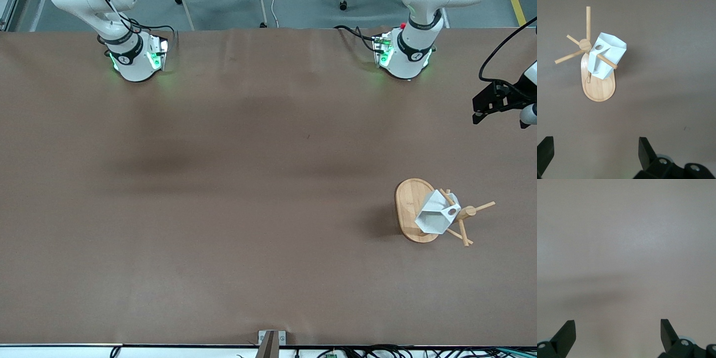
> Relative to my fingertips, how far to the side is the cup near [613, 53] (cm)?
right 3.0 cm
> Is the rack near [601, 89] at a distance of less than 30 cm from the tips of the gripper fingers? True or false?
false
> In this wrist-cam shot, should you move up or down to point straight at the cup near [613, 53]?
up
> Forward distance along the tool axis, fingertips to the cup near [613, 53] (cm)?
about 19.2 cm
